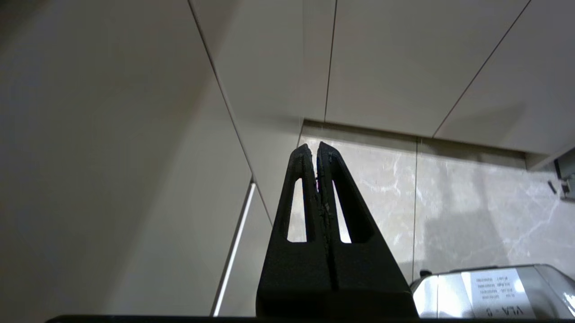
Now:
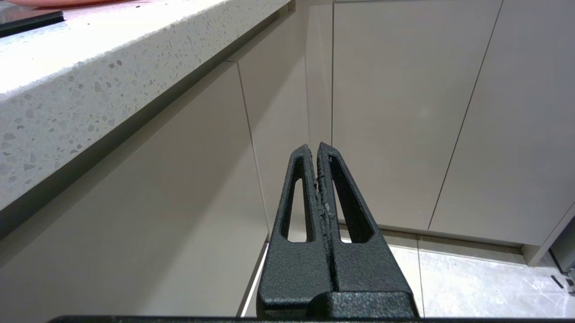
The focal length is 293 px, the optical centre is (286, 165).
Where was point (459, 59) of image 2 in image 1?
out of view
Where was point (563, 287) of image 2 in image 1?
[556, 192]
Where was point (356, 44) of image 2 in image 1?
out of view
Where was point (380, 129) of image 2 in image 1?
[400, 16]
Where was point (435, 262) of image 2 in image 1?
[433, 168]
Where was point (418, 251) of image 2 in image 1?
[417, 156]
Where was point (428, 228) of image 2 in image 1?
[433, 135]
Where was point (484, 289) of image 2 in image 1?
[478, 196]
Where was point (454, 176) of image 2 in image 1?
[481, 80]
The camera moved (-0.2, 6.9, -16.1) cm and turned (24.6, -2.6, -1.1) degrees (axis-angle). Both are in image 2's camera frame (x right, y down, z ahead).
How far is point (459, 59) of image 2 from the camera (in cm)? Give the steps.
In image 1: out of view, so can't triangulate
Depth ~ 61.9 cm
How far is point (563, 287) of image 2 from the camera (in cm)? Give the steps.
In image 1: (556, 192)
Lens distortion: too large to triangulate
Depth ~ 85.1 cm
